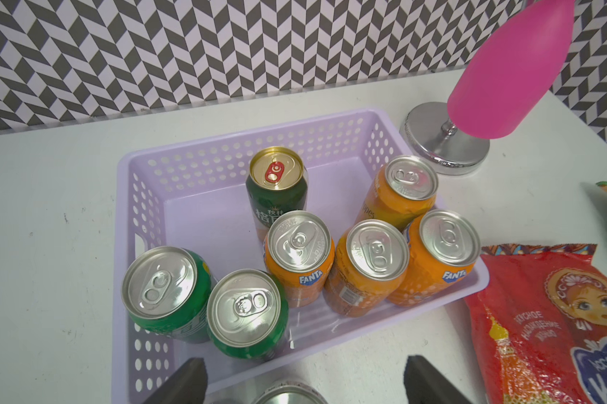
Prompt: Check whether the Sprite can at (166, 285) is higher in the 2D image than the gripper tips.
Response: Yes.

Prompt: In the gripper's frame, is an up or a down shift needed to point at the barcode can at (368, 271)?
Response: Down.

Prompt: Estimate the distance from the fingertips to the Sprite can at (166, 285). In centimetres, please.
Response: About 13.0 centimeters.

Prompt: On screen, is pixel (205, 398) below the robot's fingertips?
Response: Yes.

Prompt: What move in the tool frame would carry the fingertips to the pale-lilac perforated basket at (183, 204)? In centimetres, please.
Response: Left by 15.5 centimeters; down by 4.7 centimeters; forward by 26.0 centimeters.

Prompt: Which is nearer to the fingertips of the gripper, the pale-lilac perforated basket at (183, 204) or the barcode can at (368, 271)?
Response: The barcode can.

